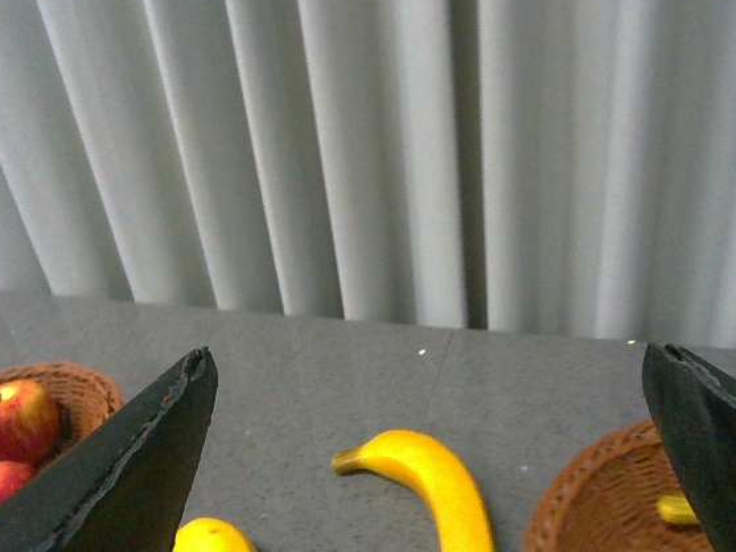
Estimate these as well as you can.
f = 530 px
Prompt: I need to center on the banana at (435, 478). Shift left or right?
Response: Pretty sure it's right.

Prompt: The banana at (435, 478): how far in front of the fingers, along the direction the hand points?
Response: Close to 16.0 cm.

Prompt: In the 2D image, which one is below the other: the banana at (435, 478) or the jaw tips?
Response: The banana at (435, 478) appears below the jaw tips in the 2D image.

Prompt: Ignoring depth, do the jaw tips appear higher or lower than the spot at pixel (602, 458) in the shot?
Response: In the shot, the jaw tips appear higher than the spot at pixel (602, 458).

